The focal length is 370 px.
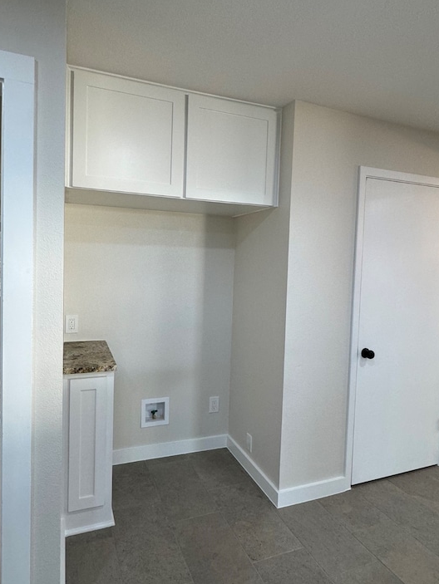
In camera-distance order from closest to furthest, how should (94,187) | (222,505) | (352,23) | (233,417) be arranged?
(352,23) → (94,187) → (222,505) → (233,417)

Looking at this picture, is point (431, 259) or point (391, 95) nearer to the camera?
point (391, 95)

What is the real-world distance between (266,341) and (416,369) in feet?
3.72

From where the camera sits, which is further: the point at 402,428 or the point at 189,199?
the point at 402,428

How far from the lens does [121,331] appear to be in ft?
8.45

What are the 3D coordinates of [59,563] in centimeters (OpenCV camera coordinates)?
(-61, 103, 144)

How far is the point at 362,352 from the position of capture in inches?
96.3

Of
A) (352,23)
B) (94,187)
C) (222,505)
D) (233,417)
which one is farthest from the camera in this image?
(233,417)

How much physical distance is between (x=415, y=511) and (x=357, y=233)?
1.73 m

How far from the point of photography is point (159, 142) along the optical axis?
78.6 inches

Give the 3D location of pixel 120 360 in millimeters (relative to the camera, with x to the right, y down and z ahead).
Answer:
(-684, 473, 2585)

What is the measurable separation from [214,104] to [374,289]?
4.98ft

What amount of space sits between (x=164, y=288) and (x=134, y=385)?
0.71 m

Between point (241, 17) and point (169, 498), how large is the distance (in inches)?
99.0

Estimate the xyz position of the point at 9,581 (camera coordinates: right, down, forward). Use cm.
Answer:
(-75, 103, 135)

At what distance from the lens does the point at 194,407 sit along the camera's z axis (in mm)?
2851

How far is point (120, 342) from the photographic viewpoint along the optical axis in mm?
2580

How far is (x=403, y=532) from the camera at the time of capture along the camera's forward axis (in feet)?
7.01

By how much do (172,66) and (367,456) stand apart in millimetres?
2635

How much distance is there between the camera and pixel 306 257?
2.23 m

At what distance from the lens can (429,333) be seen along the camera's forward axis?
2687 mm

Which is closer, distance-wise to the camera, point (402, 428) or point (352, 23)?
point (352, 23)

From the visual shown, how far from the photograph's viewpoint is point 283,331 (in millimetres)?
2234
